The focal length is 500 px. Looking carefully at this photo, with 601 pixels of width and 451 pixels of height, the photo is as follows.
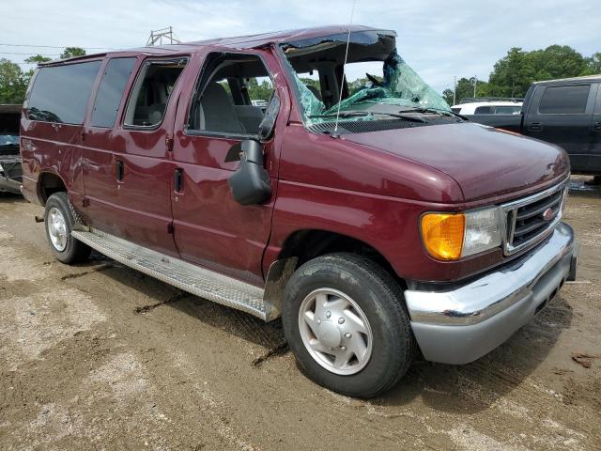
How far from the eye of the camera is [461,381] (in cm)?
307

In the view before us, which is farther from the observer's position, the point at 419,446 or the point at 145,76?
the point at 145,76

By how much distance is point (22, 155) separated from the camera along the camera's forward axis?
225 inches

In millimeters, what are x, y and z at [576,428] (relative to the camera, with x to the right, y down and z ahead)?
(1409, 1040, 2568)

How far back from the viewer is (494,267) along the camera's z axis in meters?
2.71

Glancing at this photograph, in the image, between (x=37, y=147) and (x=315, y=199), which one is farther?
(x=37, y=147)

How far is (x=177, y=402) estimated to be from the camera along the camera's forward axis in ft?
9.50

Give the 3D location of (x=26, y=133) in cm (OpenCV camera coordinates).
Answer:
(-303, -101, 556)

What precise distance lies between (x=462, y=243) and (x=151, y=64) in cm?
290

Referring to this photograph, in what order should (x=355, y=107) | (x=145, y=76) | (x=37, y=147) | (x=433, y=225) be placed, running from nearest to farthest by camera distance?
(x=433, y=225)
(x=355, y=107)
(x=145, y=76)
(x=37, y=147)

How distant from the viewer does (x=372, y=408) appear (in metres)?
2.81

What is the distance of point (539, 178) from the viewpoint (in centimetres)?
295

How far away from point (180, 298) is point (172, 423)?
1.82m

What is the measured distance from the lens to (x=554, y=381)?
3008mm

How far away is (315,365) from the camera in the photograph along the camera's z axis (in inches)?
117

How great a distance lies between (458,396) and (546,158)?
5.16ft

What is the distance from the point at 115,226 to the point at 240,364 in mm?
1918

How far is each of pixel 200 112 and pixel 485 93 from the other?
261ft

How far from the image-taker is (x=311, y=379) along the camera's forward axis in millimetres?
3072

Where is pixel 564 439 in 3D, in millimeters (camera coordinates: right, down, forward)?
(1313, 1061, 2494)

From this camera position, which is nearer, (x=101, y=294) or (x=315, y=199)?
(x=315, y=199)

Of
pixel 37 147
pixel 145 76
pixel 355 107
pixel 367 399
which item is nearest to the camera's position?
pixel 367 399

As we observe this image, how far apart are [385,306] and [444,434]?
712mm
